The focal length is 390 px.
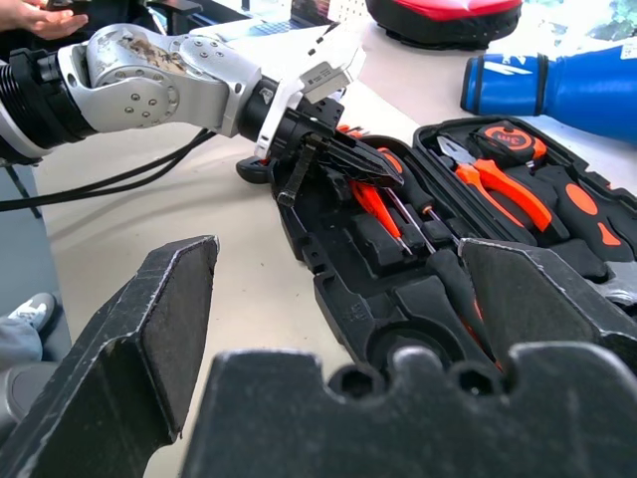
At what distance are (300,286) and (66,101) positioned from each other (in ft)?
0.638

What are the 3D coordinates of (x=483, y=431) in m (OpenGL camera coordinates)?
(0.019, -0.022, -0.044)

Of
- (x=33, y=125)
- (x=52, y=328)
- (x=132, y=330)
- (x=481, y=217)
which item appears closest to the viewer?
(x=132, y=330)

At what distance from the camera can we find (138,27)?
0.843ft

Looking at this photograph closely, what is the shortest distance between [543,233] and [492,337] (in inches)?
10.71

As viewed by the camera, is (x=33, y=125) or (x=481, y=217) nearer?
(x=33, y=125)

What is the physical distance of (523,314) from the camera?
7.5 cm

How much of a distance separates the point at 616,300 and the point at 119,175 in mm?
399

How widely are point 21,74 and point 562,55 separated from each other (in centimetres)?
47.5

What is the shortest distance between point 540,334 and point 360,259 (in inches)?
8.73

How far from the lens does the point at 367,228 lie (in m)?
0.300

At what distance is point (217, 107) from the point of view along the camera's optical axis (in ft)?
0.936

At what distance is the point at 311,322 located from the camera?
26.3cm

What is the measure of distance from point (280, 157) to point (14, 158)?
0.183 m

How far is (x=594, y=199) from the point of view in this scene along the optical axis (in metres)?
0.334

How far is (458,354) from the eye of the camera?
23.1 cm

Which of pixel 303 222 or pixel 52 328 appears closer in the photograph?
pixel 303 222

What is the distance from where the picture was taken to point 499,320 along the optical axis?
0.276 feet

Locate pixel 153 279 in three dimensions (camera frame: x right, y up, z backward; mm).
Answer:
(-28, -8, -69)

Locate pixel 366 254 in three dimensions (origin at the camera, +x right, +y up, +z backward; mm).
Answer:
(39, -13, -291)

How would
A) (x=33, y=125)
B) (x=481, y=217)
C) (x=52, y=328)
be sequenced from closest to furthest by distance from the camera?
(x=33, y=125), (x=481, y=217), (x=52, y=328)

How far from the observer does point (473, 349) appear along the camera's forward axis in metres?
0.231
